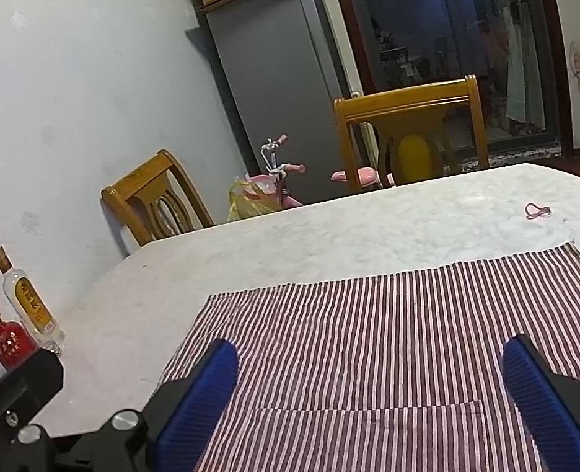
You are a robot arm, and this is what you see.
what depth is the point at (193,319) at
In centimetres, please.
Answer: about 63.7 cm
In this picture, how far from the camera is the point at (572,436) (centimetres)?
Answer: about 5.8 cm
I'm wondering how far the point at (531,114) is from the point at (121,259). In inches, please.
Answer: about 117.8 in
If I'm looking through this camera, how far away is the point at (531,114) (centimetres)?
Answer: about 248.9 cm
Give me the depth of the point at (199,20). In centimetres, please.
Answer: about 182.8 cm
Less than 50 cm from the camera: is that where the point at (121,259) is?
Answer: no
